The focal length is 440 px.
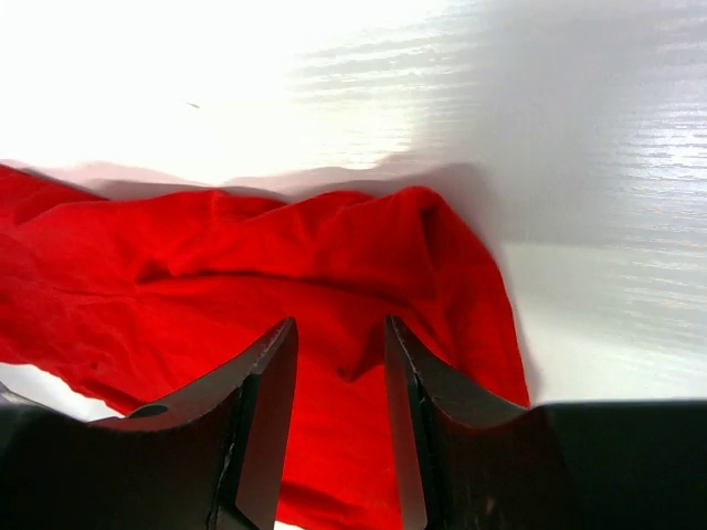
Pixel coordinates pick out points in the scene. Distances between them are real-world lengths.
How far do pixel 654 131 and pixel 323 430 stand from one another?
0.247 meters

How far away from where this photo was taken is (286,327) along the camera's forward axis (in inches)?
5.19

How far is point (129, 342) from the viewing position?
1.035 feet

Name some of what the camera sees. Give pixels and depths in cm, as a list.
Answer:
- red shirt (221, 265): 20.5 cm

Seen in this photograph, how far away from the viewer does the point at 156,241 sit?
0.208 meters

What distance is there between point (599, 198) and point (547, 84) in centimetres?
3.9

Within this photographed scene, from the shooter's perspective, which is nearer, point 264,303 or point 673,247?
point 673,247

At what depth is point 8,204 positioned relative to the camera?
250 mm

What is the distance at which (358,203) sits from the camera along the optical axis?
0.157 metres

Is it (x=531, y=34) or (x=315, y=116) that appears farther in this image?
(x=315, y=116)

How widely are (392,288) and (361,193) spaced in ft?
0.124

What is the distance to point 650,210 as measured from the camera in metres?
0.129

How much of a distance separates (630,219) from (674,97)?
37 mm

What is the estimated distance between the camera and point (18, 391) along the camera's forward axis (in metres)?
0.693

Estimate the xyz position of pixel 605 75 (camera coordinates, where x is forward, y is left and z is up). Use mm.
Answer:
(113, -65, 50)

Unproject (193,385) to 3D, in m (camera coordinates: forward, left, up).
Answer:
(0.087, 0.033, -0.024)

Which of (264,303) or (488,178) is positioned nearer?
(488,178)

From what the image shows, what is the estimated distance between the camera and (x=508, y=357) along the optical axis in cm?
17.4
